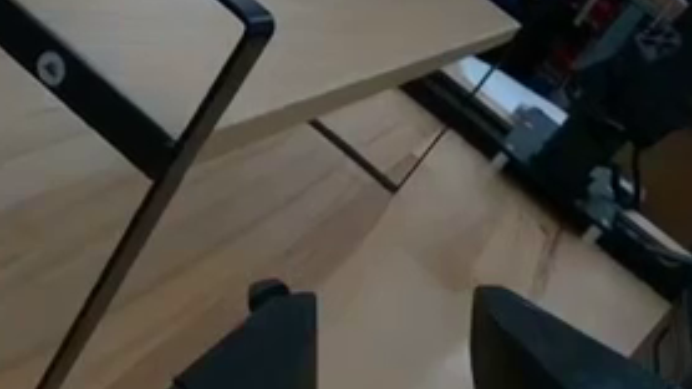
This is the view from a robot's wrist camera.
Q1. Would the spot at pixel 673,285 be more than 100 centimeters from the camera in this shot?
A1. No

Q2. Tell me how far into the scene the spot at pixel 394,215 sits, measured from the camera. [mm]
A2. 561 millimeters

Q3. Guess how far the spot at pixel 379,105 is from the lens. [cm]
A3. 71.0 centimeters

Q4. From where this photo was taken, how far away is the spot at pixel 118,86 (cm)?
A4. 17.8 centimeters

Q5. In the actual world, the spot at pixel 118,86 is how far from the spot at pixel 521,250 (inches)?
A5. 19.8 inches

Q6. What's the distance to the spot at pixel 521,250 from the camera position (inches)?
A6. 25.2 inches

